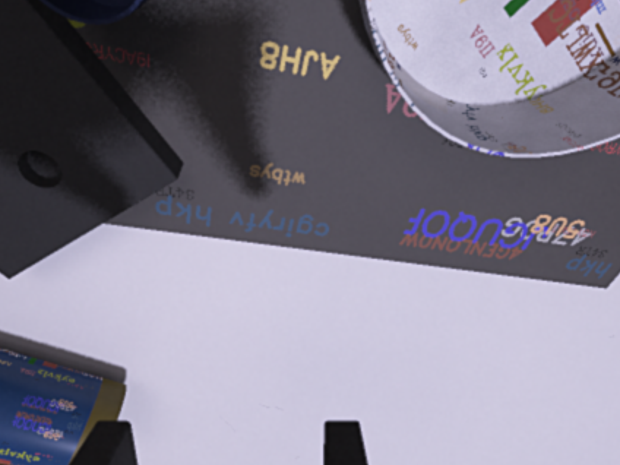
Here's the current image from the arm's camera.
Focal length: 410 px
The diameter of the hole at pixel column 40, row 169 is 0.016 m.
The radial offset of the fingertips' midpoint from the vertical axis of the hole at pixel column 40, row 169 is 0.084 m.
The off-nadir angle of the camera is 35°.
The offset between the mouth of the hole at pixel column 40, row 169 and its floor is 0.008 m.
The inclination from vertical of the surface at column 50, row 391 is 3°.
